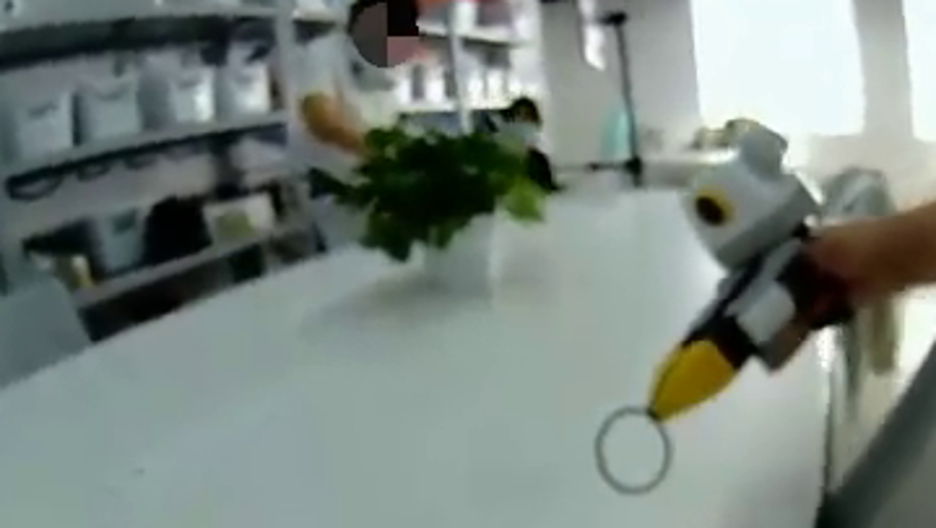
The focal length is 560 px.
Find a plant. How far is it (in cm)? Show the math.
Pixel: (419, 188)
Endpoints: (350, 207), (520, 155)
Size in the image = √((520 − 350)² + (207 − 155)²) = 178 px
Actual size ≈ 30.1 cm
Depth = focal length × actual size / size in the image = 560 × 30.1 / 178 = 94.7 cm
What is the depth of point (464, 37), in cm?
361.0
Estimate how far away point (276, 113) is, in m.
2.292
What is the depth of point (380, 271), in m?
1.182
